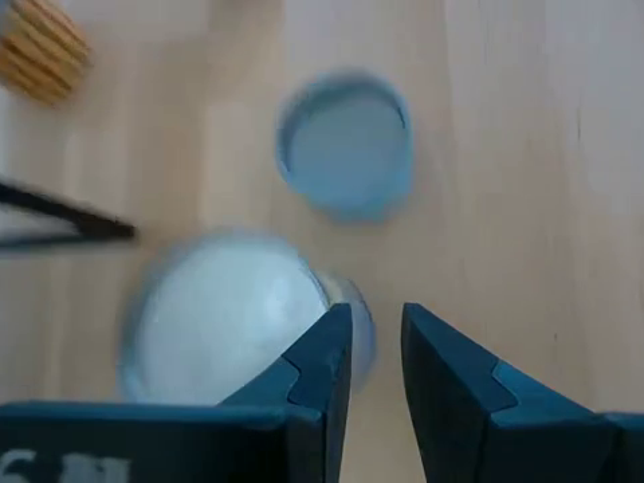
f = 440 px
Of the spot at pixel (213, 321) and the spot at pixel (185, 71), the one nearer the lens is the spot at pixel (213, 321).
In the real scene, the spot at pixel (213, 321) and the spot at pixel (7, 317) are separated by 210 mm, point to point.
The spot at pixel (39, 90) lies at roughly 274 mm from the camera.
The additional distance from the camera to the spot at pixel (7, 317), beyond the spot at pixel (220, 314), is 136 mm.
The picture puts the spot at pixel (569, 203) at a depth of 201 mm.
